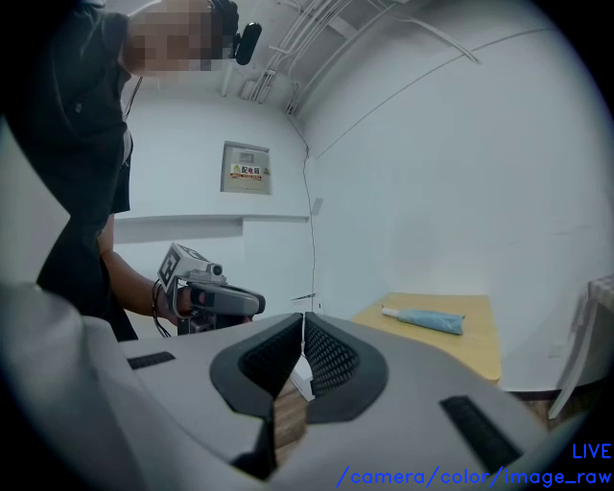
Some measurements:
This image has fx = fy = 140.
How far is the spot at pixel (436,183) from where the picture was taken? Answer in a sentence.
I'd say 63.4 centimetres.

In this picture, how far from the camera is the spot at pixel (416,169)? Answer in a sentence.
The depth is 71.3 centimetres.

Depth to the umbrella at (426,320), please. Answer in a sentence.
The depth is 41.1 centimetres.

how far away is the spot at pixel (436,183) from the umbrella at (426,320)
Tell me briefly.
Roughly 73.0 centimetres.

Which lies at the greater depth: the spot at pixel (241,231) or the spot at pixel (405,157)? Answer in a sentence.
My answer is the spot at pixel (241,231).

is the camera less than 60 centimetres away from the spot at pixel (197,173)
no

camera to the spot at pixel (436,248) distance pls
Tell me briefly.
Depth: 67.2 centimetres.

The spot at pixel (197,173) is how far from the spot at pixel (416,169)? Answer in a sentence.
It's about 162.1 centimetres.

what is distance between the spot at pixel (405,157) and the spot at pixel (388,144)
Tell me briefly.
Looks like 17.8 centimetres.

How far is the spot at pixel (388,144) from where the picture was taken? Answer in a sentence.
It's roughly 83.6 centimetres from the lens.

